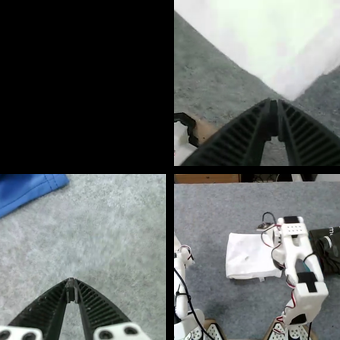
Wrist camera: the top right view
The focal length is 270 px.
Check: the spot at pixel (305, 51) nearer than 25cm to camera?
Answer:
Yes.
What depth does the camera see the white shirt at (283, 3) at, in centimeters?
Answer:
14.2cm.
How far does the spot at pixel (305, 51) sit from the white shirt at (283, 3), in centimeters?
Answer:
3.2cm.
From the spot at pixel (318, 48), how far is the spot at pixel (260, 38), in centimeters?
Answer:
3.5cm.
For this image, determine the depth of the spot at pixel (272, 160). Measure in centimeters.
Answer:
24.9cm.
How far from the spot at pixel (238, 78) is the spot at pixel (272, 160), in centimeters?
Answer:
9.8cm.
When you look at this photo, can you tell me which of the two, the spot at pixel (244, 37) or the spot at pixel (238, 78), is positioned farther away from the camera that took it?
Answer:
The spot at pixel (238, 78).
